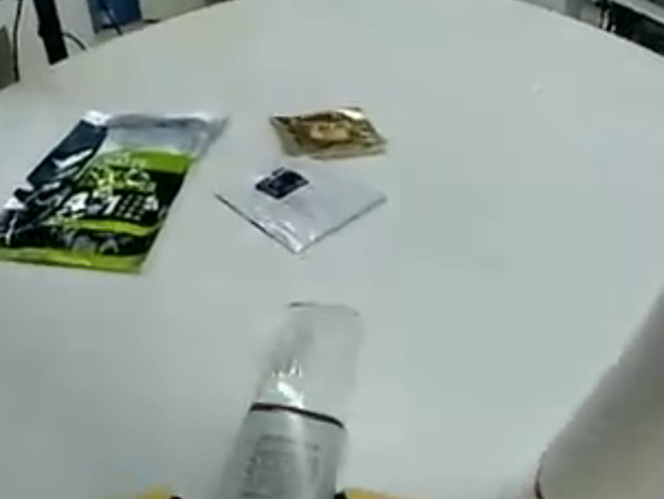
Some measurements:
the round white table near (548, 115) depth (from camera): 35.3 cm
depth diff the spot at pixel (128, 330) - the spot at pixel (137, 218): -5.1 cm
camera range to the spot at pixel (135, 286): 19.0 cm
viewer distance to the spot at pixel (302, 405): 12.1 cm
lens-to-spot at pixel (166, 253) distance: 20.7 cm
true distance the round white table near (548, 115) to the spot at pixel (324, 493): 35.6 cm
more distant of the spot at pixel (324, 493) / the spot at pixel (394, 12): the spot at pixel (394, 12)
